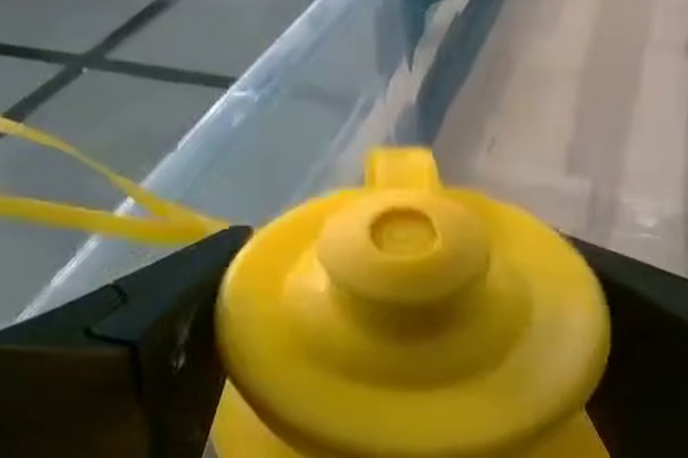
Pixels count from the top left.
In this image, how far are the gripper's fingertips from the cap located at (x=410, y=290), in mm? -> 47 millimeters
